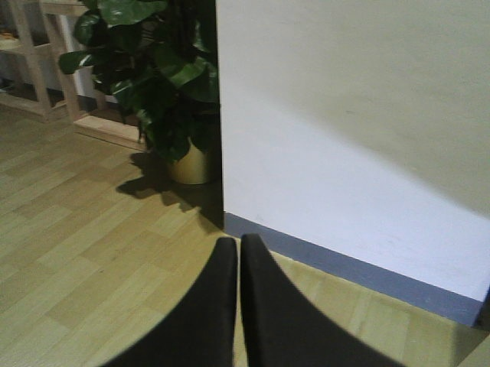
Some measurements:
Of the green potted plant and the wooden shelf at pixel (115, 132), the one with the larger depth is the wooden shelf.
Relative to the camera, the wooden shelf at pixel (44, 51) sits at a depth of 245.0 cm.
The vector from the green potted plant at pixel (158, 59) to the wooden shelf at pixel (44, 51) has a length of 154.1 cm.
